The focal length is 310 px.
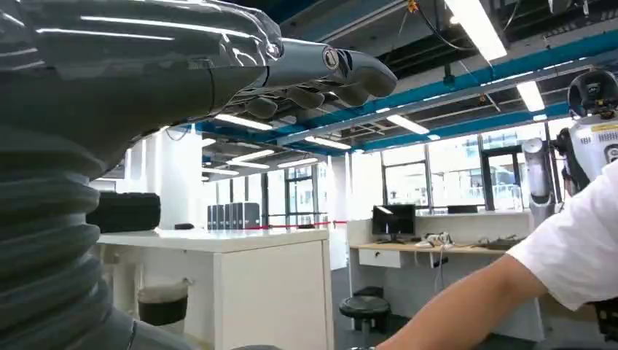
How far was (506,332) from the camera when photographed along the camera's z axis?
229.4cm

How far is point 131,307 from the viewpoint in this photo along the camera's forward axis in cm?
92.0

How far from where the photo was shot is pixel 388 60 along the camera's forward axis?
3.475 m
